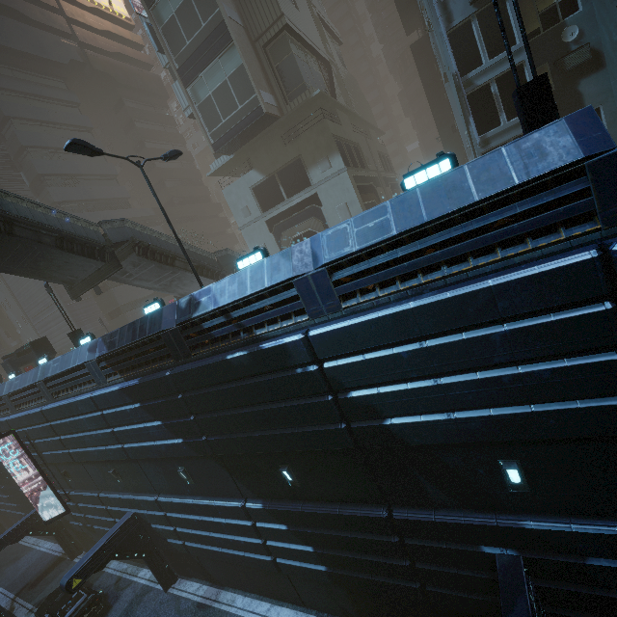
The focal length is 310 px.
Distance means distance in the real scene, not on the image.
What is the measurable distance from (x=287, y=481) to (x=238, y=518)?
12.6 feet

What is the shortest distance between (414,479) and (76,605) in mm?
22168

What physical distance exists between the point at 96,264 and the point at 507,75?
22494 mm

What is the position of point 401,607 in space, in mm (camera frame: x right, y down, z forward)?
(3197, 10287, 10602)

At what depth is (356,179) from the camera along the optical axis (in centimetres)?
2670

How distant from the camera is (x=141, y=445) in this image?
1372 cm

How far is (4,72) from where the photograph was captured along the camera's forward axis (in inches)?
1268

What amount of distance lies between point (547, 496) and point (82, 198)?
4499 cm

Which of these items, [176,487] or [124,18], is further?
[124,18]

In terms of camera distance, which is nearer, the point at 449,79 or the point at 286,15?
the point at 449,79

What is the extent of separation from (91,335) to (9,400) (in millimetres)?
9711

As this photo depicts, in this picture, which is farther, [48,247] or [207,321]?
[48,247]

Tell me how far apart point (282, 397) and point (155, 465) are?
940 centimetres

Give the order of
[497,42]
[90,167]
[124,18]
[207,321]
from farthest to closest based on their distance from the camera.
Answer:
1. [124,18]
2. [90,167]
3. [497,42]
4. [207,321]

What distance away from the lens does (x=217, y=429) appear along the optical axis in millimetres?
10953

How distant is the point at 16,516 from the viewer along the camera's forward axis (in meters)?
28.5

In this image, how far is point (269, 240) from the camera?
97.9 feet

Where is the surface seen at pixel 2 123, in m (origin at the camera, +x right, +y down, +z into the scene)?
(-31.55, -19.03, 31.80)

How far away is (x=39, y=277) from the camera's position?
16141 millimetres

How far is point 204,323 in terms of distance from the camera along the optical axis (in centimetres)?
1002

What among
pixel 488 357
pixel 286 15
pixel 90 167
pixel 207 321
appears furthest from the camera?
pixel 90 167

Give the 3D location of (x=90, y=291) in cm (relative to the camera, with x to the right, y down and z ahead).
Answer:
(-2528, -195, 3572)

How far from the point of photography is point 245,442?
10.6 meters
